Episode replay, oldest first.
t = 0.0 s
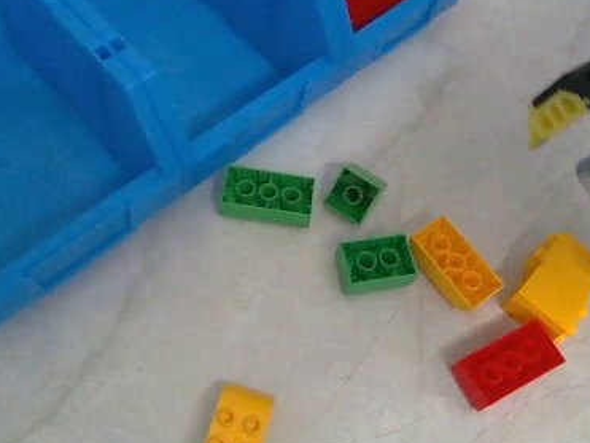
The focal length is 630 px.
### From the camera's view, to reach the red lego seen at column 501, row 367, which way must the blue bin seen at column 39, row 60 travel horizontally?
right

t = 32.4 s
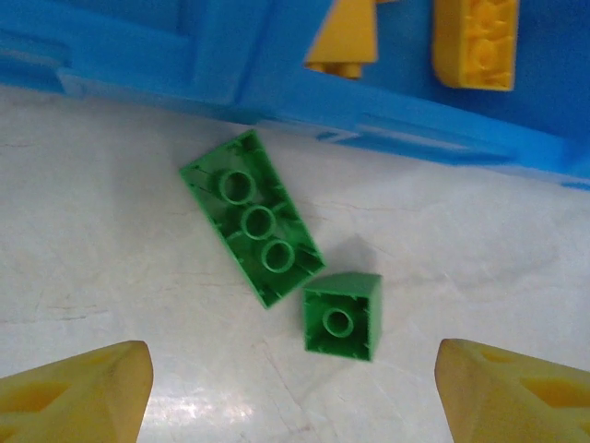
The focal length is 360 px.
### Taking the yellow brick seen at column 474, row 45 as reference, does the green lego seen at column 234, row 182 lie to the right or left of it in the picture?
left

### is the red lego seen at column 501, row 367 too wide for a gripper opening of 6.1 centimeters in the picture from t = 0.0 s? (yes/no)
No.

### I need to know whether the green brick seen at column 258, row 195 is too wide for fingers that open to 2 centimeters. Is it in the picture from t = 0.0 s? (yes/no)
Yes.

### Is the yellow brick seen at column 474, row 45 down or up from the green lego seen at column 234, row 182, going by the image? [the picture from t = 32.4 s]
up

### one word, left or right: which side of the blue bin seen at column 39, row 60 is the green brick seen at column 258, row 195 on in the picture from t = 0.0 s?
right

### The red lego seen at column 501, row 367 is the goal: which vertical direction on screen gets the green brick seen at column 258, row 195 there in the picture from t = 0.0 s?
down

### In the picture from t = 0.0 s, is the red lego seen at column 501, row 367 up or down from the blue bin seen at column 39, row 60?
down

